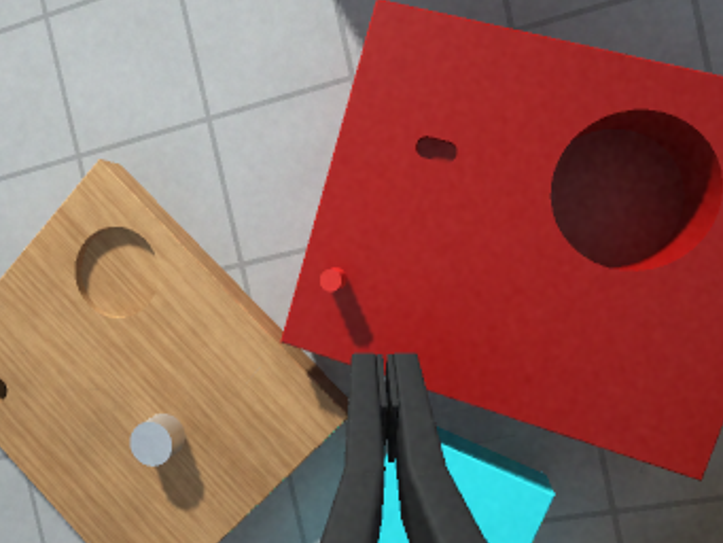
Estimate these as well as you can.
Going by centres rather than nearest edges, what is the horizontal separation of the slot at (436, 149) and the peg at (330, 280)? 4.4 cm
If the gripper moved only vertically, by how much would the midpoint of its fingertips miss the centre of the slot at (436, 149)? 5.8 cm
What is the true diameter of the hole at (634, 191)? 4.0 cm
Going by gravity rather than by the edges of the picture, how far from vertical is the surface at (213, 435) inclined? 90 degrees
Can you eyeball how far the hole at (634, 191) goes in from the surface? 2.5 cm
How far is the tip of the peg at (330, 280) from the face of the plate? 0.9 cm
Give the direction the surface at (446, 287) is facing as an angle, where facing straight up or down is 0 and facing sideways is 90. 0 degrees
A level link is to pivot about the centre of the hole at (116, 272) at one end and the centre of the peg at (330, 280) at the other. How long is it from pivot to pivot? 7.5 cm
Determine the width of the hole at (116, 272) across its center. 3.0 cm
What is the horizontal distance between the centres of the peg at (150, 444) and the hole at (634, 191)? 15.4 cm
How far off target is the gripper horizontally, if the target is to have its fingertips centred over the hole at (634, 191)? 7.5 cm
